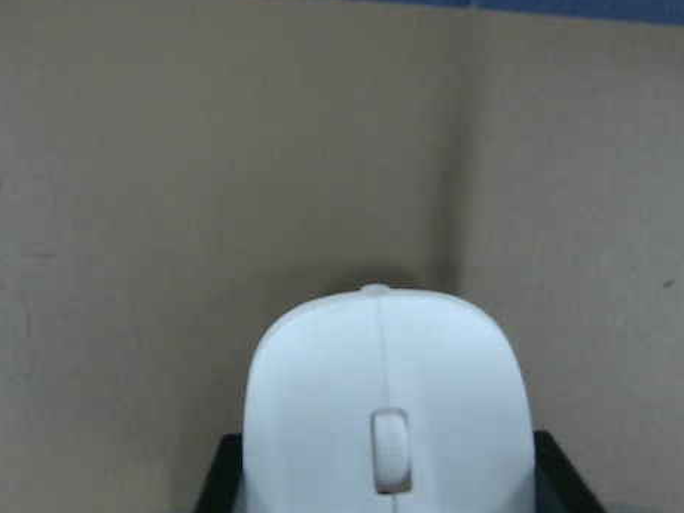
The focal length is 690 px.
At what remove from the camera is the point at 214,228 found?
0.147 metres

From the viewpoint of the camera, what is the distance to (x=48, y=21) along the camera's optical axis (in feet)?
0.439

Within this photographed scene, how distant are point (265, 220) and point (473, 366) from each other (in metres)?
0.052

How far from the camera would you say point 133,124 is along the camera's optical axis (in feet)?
0.460

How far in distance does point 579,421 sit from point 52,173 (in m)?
0.130

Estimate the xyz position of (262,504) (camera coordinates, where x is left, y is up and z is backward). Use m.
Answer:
(0.016, -0.049, -0.139)

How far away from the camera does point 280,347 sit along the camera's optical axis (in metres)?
0.139

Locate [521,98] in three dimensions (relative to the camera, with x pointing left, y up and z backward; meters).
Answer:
(-0.038, 0.033, -0.144)

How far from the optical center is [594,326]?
0.158 meters

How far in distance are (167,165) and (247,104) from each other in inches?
0.83

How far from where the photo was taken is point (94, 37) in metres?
0.135

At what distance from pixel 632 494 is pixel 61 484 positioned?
134 millimetres

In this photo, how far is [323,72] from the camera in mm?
140

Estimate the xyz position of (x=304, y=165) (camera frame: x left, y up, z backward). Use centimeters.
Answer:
(0.8, 1.9, -14.5)

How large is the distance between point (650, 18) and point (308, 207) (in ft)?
0.267

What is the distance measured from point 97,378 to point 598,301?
11.3 centimetres

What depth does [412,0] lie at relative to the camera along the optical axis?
0.451 feet

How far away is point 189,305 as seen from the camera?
15.1 centimetres
